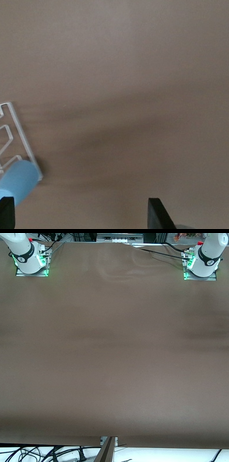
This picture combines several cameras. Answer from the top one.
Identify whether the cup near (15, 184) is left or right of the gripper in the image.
Left
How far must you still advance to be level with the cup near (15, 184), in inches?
12.8 in
